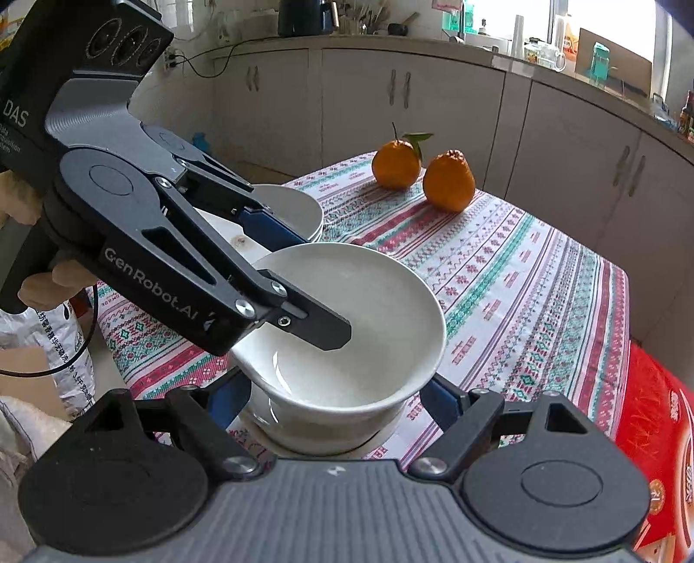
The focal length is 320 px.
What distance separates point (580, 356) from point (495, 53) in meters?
0.919

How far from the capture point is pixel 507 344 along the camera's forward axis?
28.3 cm

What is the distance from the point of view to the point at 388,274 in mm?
176

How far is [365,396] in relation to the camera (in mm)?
162

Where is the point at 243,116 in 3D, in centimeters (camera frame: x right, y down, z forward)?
(-52.3, -101.6, 155.6)

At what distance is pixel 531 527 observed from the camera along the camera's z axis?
3.5cm

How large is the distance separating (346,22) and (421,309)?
5.228 ft

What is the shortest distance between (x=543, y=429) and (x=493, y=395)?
2.9 centimetres

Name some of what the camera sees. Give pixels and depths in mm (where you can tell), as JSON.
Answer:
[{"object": "white bowl", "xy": [369, 328], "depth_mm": 178}, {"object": "printed sack", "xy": [52, 346]}]

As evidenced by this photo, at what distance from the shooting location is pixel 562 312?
318mm

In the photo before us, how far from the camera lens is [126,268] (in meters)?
0.074

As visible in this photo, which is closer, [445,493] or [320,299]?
[445,493]

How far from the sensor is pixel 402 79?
943 mm

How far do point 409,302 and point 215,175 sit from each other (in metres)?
0.133

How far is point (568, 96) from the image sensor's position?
621 millimetres

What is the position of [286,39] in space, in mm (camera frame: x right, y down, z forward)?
(-224, -1142, 1077)

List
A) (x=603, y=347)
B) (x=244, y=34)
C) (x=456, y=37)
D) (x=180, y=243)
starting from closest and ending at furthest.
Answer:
1. (x=180, y=243)
2. (x=603, y=347)
3. (x=456, y=37)
4. (x=244, y=34)

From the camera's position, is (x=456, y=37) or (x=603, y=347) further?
(x=456, y=37)
